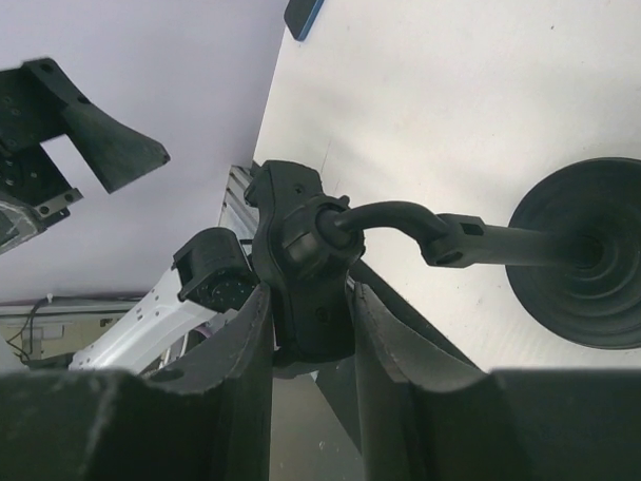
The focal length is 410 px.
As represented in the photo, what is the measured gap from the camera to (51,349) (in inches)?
28.19

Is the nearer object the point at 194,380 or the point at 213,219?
the point at 194,380

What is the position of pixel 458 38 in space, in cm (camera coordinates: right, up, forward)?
(11.5, 16.9, 34.2)

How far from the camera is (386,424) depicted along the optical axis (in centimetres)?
6.5

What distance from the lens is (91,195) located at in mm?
642

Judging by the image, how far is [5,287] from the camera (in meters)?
0.65

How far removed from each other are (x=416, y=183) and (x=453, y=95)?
0.08 meters

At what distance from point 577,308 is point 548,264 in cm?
6.6

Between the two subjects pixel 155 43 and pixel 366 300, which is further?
pixel 155 43

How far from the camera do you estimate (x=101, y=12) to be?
0.52m

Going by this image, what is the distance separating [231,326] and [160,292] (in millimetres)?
387

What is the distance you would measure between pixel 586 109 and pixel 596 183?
0.05 m

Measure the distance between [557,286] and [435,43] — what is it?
0.23 meters

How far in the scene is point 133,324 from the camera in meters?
0.46

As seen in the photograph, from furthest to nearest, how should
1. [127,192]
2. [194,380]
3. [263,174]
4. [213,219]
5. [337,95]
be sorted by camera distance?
[213,219] → [127,192] → [337,95] → [263,174] → [194,380]

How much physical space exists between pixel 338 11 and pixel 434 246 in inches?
17.33

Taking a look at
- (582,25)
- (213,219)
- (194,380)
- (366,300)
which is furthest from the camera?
(213,219)

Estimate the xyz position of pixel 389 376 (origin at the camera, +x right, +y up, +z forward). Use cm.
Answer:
(1.2, -2.3, 6.9)

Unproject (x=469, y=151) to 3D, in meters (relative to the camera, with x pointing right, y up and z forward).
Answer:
(0.119, 0.071, 0.327)

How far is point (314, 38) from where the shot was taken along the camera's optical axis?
1.756 ft

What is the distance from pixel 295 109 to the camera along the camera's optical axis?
1.867 feet

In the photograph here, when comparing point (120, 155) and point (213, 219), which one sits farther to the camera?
point (213, 219)

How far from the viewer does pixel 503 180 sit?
30.1cm
